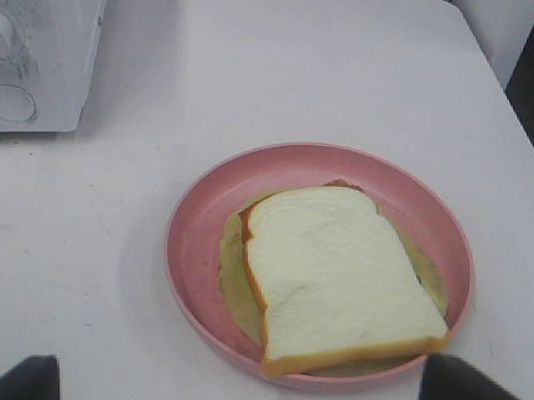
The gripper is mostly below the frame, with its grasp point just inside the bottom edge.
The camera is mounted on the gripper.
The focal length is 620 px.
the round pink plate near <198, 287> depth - 42.7 centimetres.
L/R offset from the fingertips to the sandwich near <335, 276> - Right 6.3 centimetres.
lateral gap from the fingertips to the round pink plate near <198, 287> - Left 2.3 centimetres.
